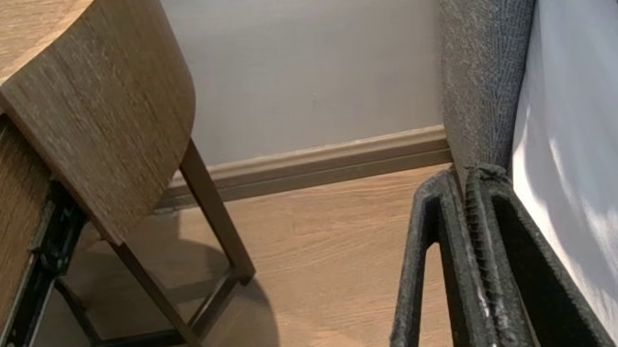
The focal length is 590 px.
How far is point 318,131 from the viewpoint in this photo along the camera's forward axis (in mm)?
1014

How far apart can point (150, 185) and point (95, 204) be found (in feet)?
0.163

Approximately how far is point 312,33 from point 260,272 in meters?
0.418

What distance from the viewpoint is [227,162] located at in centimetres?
107.9

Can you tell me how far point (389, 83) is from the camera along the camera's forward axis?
0.917 metres

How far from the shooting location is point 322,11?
2.588 feet

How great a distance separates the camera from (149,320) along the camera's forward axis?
3.209 ft

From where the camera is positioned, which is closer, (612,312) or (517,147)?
(612,312)

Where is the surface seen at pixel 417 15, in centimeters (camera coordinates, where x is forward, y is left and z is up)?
(79.4, -14.9, 21.3)

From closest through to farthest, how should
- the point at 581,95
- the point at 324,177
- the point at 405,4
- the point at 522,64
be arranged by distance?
the point at 581,95 → the point at 522,64 → the point at 405,4 → the point at 324,177

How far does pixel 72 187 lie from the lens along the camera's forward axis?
399 millimetres

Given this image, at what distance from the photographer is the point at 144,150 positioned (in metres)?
0.443

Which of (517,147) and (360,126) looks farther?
(360,126)

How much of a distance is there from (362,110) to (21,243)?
66.4cm

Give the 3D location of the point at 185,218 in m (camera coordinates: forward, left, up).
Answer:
(1.145, 0.227, -0.086)

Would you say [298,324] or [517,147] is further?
[298,324]

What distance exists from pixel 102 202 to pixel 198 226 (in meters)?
0.709

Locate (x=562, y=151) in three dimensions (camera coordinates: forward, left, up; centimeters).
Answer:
(38.5, -17.2, 1.5)

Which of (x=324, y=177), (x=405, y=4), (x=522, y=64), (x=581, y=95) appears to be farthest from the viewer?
(x=324, y=177)

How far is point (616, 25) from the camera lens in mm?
273

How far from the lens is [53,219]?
0.405 m

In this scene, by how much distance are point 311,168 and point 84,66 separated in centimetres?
74.0

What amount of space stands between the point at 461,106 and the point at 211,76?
0.394 meters
